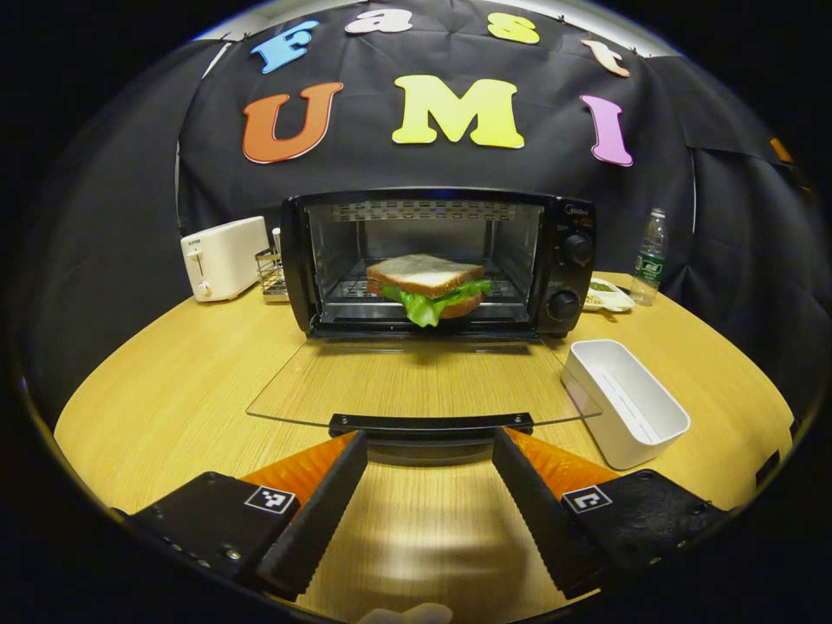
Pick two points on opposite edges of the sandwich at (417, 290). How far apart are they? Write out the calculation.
Real size ≈ 14.4 cm
Edge pixels: (367, 290), (490, 290)
Size in pixels = 490 - 367 = 123 px
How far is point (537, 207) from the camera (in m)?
0.247
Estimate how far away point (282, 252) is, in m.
0.254
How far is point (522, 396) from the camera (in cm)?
24.2
